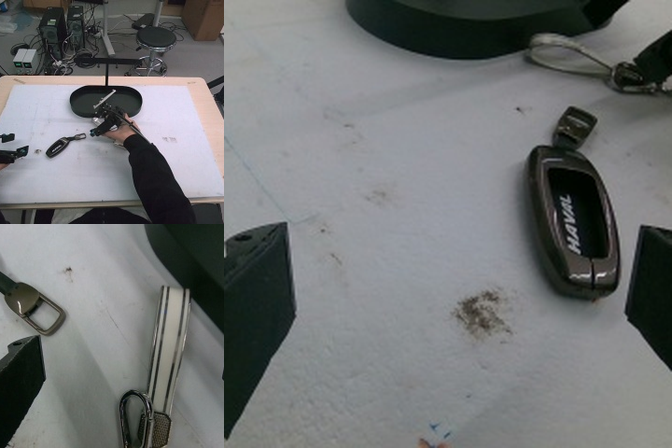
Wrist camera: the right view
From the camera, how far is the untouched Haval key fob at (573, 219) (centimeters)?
About 19.9 centimeters.
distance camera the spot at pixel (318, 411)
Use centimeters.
About 12.8 centimeters.
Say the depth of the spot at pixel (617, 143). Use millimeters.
About 269 millimeters.
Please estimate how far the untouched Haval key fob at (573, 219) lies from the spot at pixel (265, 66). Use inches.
About 8.0 inches.
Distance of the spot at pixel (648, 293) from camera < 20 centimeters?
Yes.
